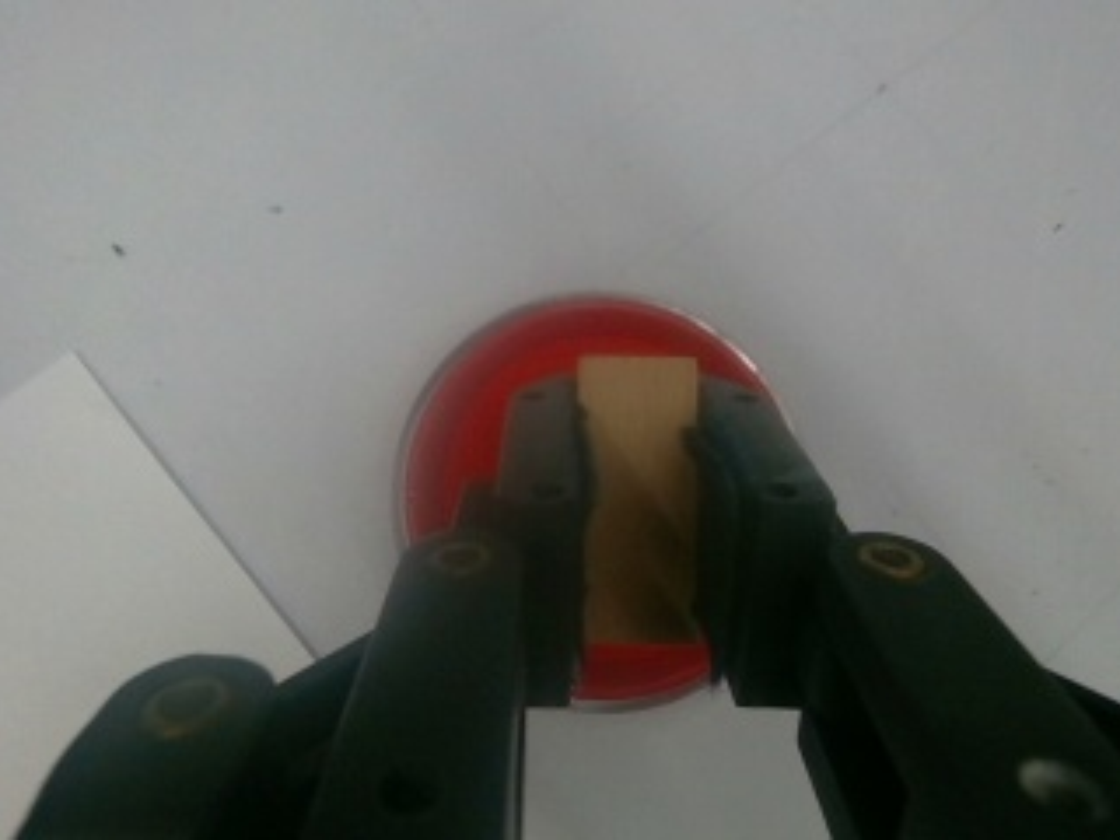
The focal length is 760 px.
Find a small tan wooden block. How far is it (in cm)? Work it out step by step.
Location: (638, 393)
Edges: (638, 358), (638, 642)
Apparent size = 642 - 358 = 284 px
Actual size ≈ 3.5 cm
Distance = focal length · actual size / apparent size = 760 · 3.5 / 284 = 9.4 cm
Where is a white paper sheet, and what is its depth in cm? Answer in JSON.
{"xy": [36, 572], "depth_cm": 14.5}
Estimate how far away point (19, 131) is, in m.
0.159
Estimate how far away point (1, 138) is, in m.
0.158
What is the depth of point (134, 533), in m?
0.148
